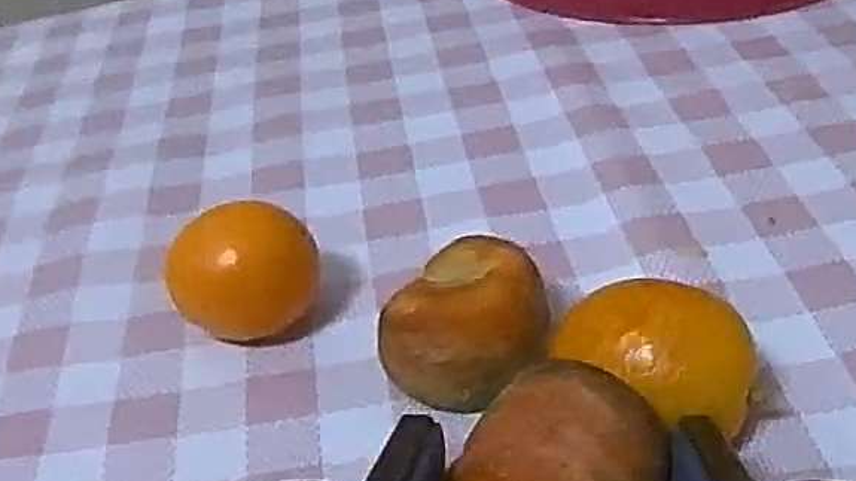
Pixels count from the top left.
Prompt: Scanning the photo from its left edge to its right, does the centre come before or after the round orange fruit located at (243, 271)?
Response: After

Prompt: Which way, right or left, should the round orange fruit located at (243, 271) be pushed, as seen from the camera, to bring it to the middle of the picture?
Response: Right

